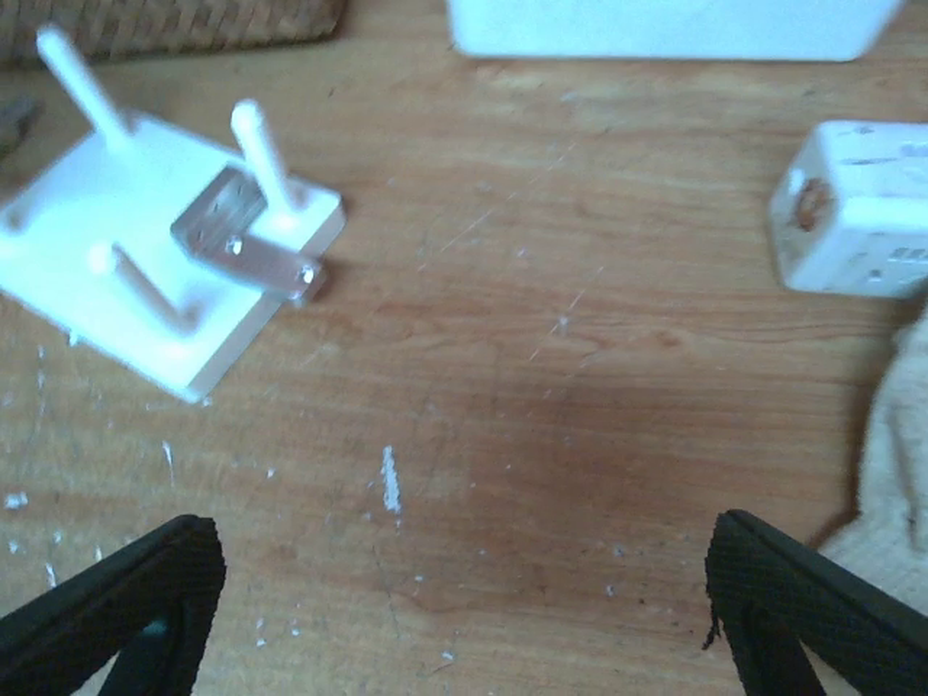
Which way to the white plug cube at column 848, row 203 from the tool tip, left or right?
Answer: I'd say right.
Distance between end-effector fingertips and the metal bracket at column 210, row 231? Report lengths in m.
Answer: It measures 0.219 m.
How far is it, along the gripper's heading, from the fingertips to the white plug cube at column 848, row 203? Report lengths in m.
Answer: About 0.148 m along the axis.
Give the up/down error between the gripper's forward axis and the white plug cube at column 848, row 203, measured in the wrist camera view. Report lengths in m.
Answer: Moving 0.025 m up aligns it.
